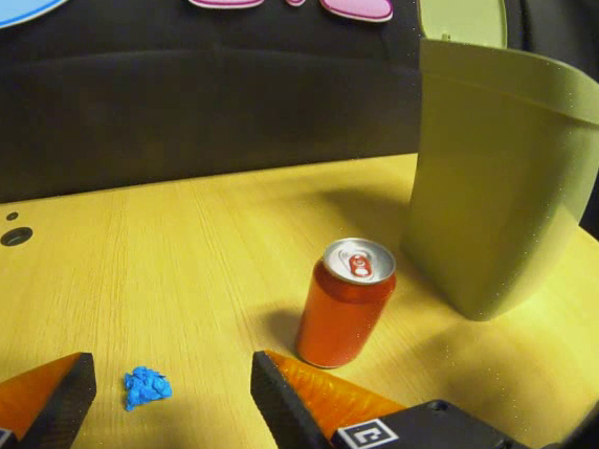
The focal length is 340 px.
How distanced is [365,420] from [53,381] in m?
0.12

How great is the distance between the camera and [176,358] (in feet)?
0.81

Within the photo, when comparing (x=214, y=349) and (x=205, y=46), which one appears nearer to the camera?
(x=214, y=349)

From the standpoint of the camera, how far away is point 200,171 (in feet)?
1.75

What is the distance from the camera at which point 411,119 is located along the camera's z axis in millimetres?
588

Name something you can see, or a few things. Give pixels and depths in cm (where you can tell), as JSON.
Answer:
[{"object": "desk", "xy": [142, 264], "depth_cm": 34.8}, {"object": "can", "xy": [345, 302], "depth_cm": 23.0}, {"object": "crumpled paper", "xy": [147, 387], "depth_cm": 20.9}, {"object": "bin", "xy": [498, 189]}]

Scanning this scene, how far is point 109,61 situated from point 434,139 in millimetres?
420

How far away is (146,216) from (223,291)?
7.79 inches

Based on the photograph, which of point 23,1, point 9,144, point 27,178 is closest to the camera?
point 23,1

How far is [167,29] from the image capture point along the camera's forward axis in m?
0.35

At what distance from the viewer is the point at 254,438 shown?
0.646ft

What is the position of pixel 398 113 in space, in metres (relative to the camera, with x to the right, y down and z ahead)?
(0.200, -0.220, 0.580)

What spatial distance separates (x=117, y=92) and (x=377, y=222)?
1.402 ft

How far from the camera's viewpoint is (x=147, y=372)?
0.22m

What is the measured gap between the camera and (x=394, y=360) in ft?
0.91

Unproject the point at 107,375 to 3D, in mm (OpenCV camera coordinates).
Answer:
(-141, 145, 214)

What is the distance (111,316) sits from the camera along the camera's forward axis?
0.890ft

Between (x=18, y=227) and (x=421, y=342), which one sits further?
(x=18, y=227)
